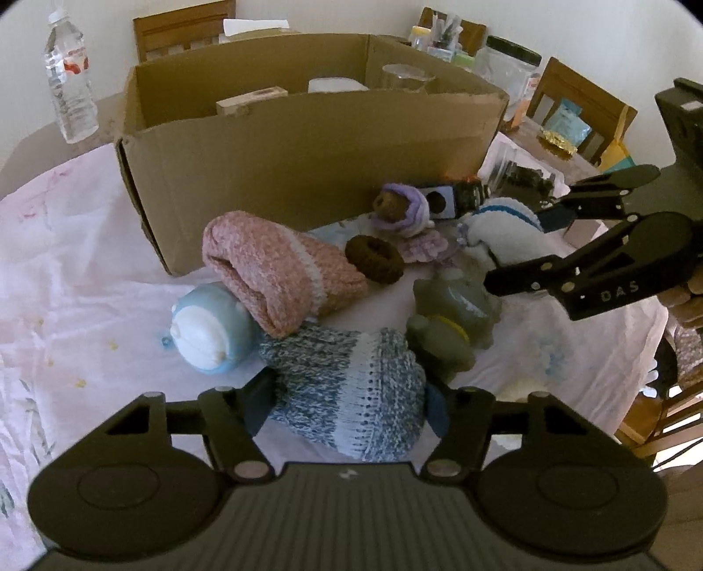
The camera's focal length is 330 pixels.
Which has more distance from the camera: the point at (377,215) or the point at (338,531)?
the point at (377,215)

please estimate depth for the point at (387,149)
20.4 centimetres

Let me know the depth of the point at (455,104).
19.7 centimetres

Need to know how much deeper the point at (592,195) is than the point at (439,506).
12.8 centimetres

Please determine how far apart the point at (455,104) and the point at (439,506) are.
23.8 centimetres

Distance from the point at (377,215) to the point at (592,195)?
16.2 centimetres

